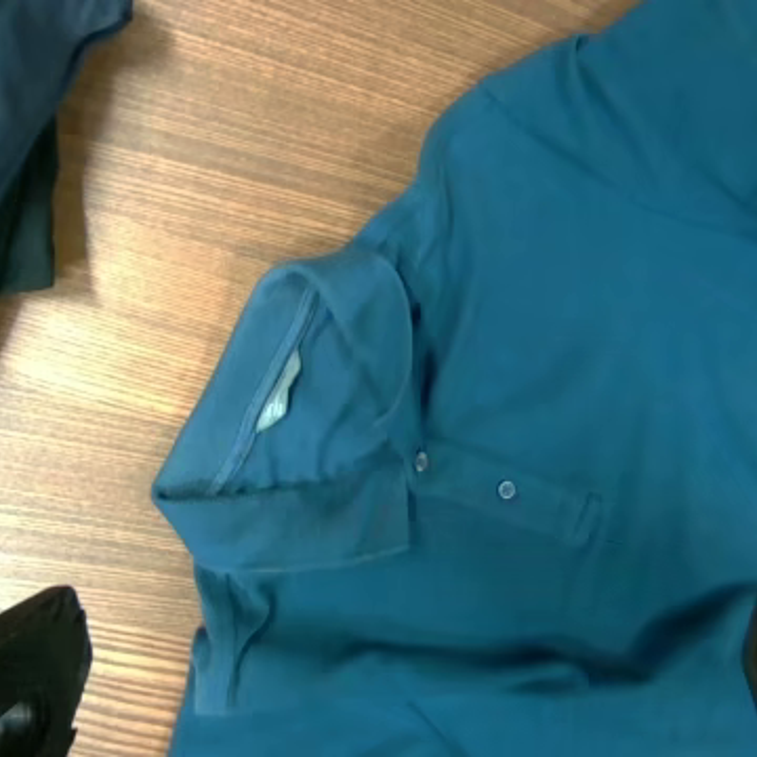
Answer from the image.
What's the approach distance from the fingertips to the blue fabric seen at [711, 427] in mm?
Around 328 mm forward.

My fingers vs the blue fabric seen at [711, 427]: how far apart, left to right in mm?
Approximately 195 mm right.

